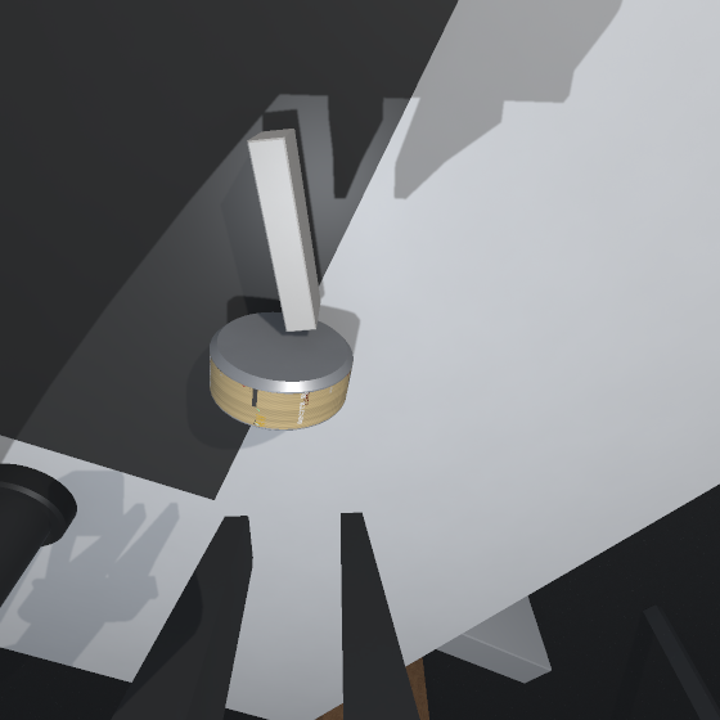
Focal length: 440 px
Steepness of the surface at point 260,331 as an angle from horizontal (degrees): 90 deg
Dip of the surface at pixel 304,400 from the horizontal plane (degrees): 23 deg
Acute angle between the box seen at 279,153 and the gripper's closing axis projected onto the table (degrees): 84 deg
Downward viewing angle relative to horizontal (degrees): 57 deg
